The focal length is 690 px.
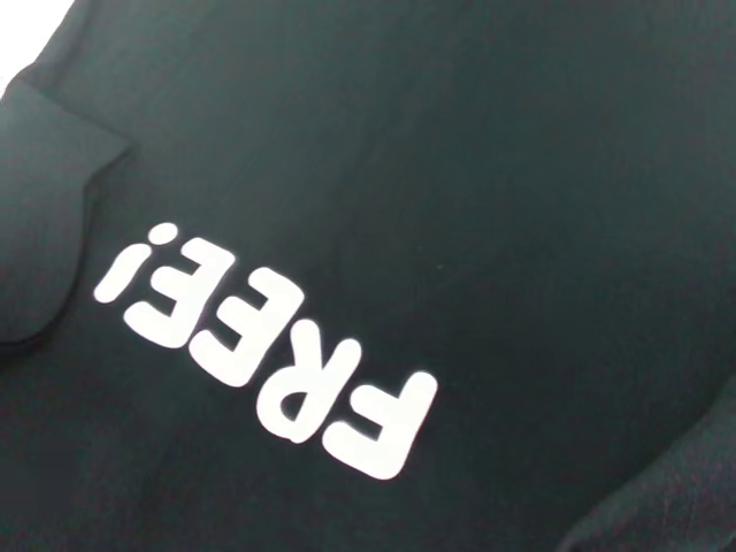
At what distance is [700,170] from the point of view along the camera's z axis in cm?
30.0

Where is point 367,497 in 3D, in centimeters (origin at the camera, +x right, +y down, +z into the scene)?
(-0.3, 8.5, 26.9)

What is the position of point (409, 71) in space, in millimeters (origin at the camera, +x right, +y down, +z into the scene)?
(18, -105, 358)

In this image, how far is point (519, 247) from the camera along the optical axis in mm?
302

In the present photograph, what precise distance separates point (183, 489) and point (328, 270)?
0.11 m

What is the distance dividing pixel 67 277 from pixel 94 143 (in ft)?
0.27

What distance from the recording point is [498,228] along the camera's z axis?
309mm

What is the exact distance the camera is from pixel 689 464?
0.25 meters

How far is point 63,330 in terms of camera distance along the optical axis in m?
0.33

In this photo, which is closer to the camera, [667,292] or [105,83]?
[667,292]

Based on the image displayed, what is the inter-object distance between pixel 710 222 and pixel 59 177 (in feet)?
1.04

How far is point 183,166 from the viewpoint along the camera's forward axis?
36.2 cm

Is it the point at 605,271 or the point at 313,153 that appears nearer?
the point at 605,271

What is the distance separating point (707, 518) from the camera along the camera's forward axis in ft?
0.79

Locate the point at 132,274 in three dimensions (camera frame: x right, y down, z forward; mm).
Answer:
(-117, -2, 338)

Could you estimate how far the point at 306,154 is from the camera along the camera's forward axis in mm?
349

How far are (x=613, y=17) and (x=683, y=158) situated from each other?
0.09 meters

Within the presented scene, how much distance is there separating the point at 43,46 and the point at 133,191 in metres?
0.14

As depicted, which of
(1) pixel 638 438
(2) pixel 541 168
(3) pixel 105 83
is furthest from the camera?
(3) pixel 105 83

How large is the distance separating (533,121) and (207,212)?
16.4cm

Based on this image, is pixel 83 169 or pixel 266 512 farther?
pixel 83 169

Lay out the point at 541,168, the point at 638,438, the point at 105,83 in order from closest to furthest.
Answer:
the point at 638,438 < the point at 541,168 < the point at 105,83

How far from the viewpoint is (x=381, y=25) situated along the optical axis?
376 millimetres
